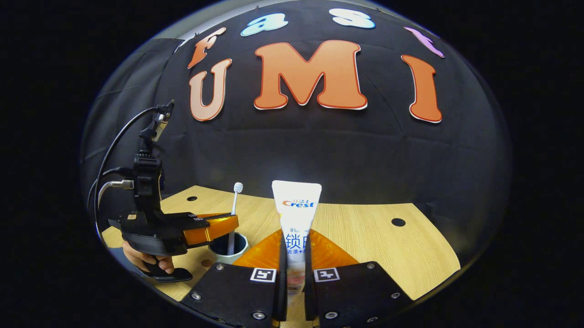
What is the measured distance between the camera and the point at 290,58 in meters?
0.333

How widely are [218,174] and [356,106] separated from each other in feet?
2.064

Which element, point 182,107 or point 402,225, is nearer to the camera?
point 402,225

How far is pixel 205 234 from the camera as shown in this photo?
0.550 feet

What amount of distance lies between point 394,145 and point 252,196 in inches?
23.10

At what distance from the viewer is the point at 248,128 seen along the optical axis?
47.9 centimetres

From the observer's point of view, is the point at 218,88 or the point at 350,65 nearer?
the point at 350,65

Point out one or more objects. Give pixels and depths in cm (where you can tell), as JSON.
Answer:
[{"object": "cup", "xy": [228, 247]}, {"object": "wooden desk", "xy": [365, 232], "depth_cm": 35.2}]

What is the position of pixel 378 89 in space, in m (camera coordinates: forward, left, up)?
(0.310, -0.247, 0.259)

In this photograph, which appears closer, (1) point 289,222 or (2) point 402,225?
(1) point 289,222

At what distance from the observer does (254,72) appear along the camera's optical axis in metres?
0.383

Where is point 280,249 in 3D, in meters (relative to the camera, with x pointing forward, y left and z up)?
(0.096, 0.010, -0.072)

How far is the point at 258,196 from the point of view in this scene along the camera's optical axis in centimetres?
59.7

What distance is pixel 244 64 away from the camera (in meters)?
0.376

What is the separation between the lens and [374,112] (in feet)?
1.140

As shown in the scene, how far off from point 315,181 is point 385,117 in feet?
1.099

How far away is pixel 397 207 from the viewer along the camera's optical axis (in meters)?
0.440

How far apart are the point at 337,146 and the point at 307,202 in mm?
341
